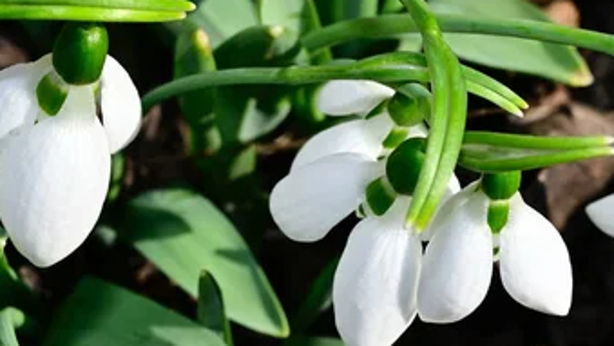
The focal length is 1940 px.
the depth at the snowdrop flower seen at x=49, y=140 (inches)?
10.7
